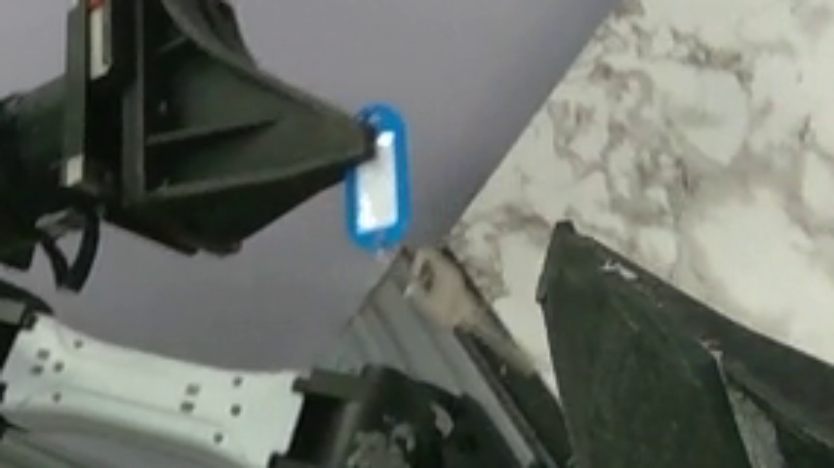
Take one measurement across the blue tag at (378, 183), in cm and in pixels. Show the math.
True size ≈ 4.6 cm
Endpoints: (378, 106), (378, 250)
Size in the image = 250 − 106 = 144 px
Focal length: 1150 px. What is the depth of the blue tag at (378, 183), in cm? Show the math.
Distance from the camera = focal length × true size ÷ size in the image = 1150 × 4.6 ÷ 144 = 36.7 cm
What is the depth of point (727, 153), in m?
0.682
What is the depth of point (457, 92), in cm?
90.7
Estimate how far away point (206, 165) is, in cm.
39.4
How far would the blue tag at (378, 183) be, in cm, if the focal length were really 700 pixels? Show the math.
Distance from the camera = focal length × true size ÷ size in the image = 700 × 4.6 ÷ 144 = 22.4 cm
